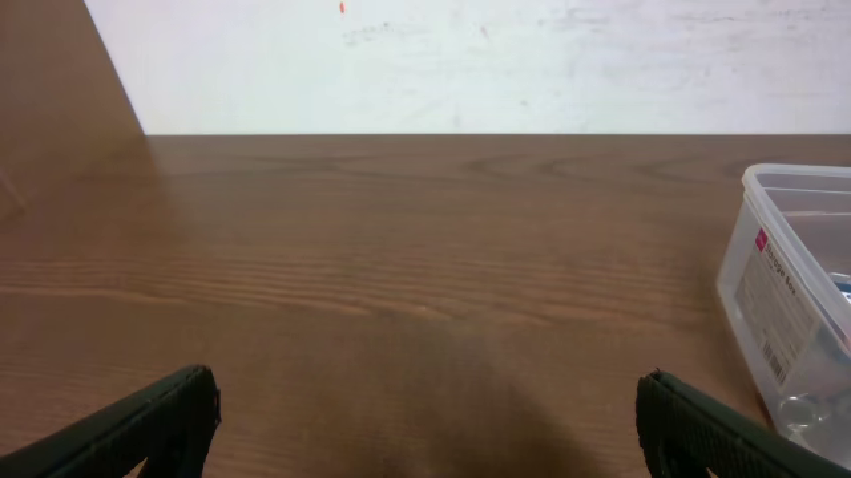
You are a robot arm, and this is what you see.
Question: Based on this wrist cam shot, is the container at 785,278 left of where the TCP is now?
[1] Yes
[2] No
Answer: [2]

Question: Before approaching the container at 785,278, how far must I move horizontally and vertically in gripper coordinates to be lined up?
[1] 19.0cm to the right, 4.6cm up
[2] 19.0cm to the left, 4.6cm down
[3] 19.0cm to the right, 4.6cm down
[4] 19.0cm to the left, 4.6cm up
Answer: [3]

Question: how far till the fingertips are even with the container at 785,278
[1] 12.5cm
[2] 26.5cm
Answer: [1]

